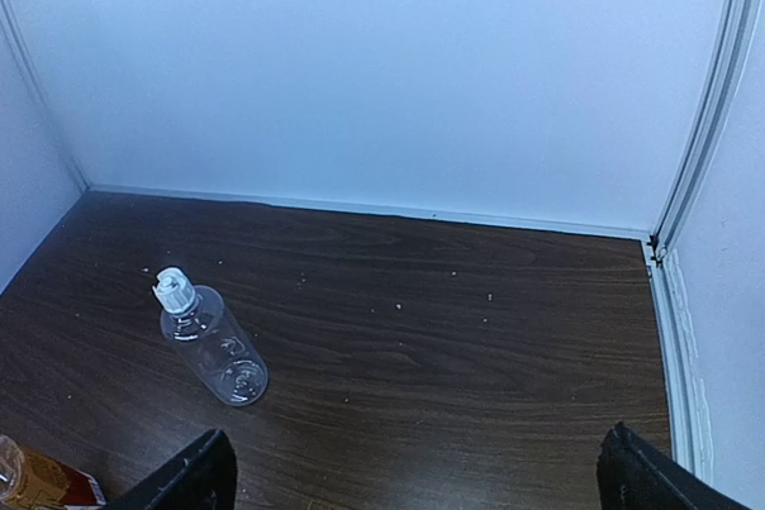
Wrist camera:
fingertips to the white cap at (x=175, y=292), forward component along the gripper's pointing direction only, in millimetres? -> 211
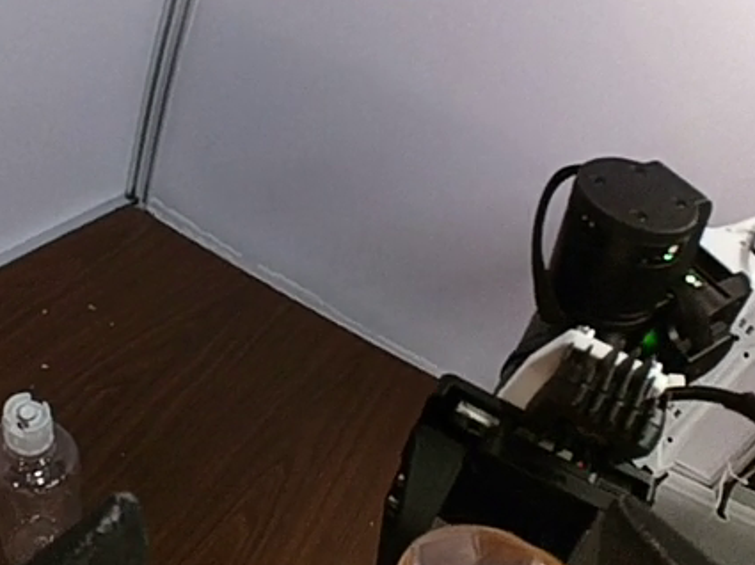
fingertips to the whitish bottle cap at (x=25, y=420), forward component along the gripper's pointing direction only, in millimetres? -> 168
